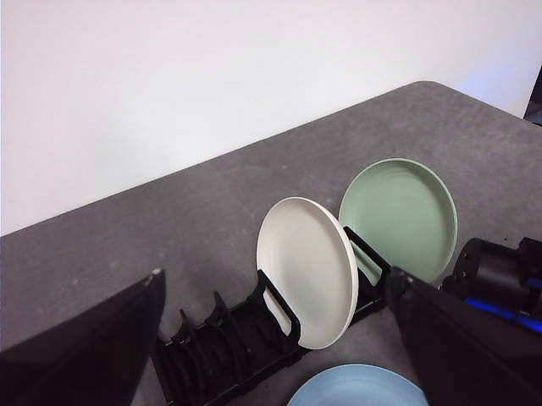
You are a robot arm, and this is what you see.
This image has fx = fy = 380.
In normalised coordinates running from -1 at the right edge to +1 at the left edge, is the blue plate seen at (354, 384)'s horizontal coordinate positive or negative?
negative
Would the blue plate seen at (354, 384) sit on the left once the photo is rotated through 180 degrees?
yes
